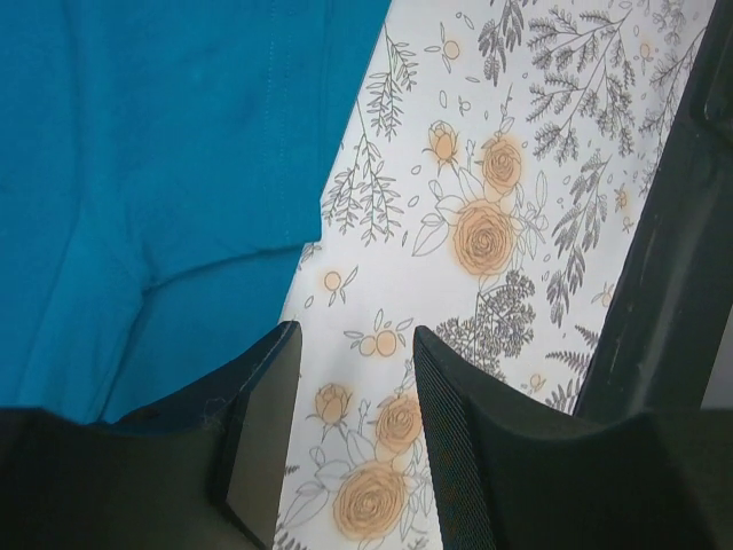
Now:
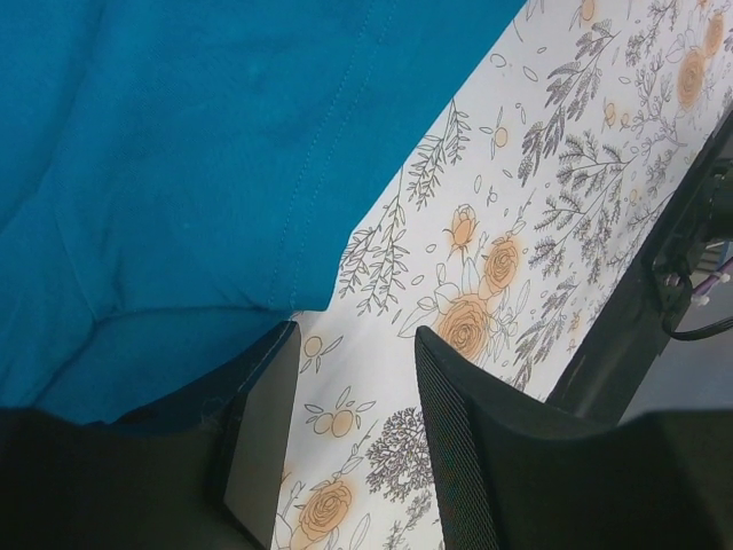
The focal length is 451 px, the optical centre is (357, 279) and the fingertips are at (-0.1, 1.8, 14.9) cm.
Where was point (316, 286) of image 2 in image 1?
[304, 222]
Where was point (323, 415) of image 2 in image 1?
[365, 338]
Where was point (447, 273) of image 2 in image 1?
[442, 187]
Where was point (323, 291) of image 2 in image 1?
[311, 224]
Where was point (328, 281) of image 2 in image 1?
[313, 216]
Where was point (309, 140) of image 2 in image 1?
[262, 112]
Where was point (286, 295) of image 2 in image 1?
[281, 234]
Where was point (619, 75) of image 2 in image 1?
out of view
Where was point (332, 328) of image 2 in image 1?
[345, 262]
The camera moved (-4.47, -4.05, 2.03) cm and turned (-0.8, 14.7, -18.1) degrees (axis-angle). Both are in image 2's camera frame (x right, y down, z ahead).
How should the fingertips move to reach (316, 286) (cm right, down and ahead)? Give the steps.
Same point in image 1: (304, 222)
Lens distortion: small
Corrected for the turn = (304, 222) rotated by (0.8, -14.7, 18.1) degrees = (205, 179)
Disparity in x = 205 - 316 = -111 px
Pixels from centre = 205 - 357 = -152 px
Depth = (focal length * move right - pixels from centre * move ahead) / disparity = (451 * (-4.47) - (-152) * 2.03) / (-111) = (-2015.97 - (-308.56)) / (-111) = -1707.41 / (-111) = 15.4 cm
Right of the camera = (x - centre x) * depth / focal length = (316 - 357) * 15.4 / 451 = -1.4 cm
Down from the camera = (y - centre y) * depth / focal length = (286 - 279) * 15.4 / 451 = 0.2 cm
Offset = (right, down, depth) - fingertips = (-1.4, 0.2, 15.4) - (-0.1, 1.8, 14.9) = (-1.3, -1.6, 0.5) cm
Between the fingers? maybe
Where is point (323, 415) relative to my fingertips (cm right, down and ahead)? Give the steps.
Same point in image 1: (365, 338)
Lens distortion: small
Corrected for the turn = (365, 338) rotated by (0.8, -14.7, 18.1) degrees = (231, 315)
Disparity in y = 315 - 415 = -100 px
Pixels from centre = 315 - 279 = 36 px
Depth = (focal length * move down - pixels from centre * move ahead) / disparity = (451 * (-4.05) - 36 * 2.03) / (-100) = (-1826.55 - 73.08) / (-100) = -1899.63 / (-100) = 19.0 cm
Right of the camera = (x - centre x) * depth / focal length = (323 - 357) * 19.0 / 451 = -1.4 cm
Down from the camera = (y - centre y) * depth / focal length = (415 - 279) * 19.0 / 451 = 5.7 cm
Offset = (right, down, depth) - fingertips = (-1.4, 5.7, 19.0) - (-0.1, 1.8, 14.9) = (-1.3, 3.9, 4.1) cm
Between the fingers? no
